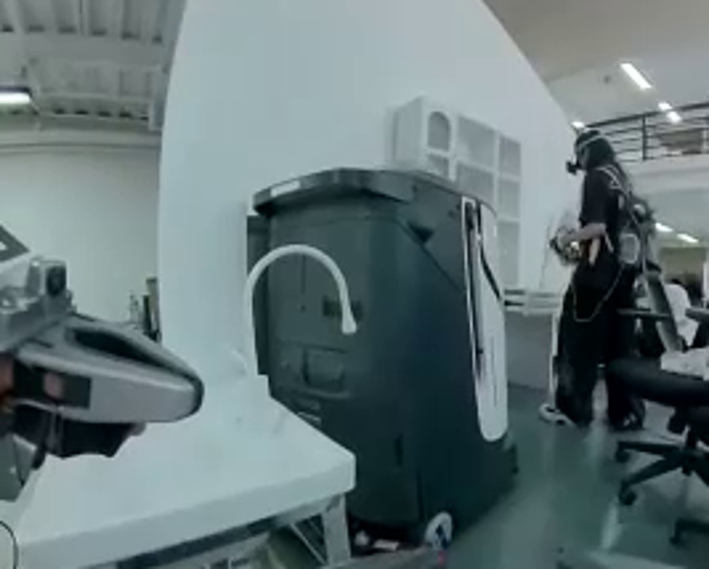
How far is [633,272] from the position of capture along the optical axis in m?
1.594

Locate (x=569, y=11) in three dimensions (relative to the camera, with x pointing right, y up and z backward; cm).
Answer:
(289.0, 435.8, -507.0)

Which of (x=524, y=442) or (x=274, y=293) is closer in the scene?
(x=274, y=293)

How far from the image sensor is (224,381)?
120.0cm

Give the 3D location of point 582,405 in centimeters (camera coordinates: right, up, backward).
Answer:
(115.5, -61.8, -175.8)

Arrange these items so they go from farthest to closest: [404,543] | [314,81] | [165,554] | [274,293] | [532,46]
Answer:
[532,46]
[314,81]
[274,293]
[404,543]
[165,554]

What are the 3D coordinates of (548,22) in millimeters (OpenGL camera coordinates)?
(2678, 4275, -5372)

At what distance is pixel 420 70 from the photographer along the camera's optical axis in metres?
2.466

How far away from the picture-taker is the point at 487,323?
3.710ft

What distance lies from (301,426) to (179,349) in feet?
2.092

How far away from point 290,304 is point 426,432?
1.615ft

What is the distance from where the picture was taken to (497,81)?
9.281ft

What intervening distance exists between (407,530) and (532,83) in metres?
3.446

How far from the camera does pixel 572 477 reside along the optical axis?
4.147 feet

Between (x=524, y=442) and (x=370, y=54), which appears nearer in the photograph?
(x=524, y=442)

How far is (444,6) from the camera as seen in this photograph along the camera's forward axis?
2591 mm

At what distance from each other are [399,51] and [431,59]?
0.271m

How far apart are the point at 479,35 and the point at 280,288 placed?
8.853 ft

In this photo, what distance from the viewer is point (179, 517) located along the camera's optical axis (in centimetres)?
46.4

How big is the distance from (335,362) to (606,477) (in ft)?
3.787

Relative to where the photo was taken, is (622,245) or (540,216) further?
(540,216)

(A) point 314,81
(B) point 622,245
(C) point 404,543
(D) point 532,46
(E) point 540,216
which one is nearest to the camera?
(C) point 404,543

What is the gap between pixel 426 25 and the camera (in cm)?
249.3
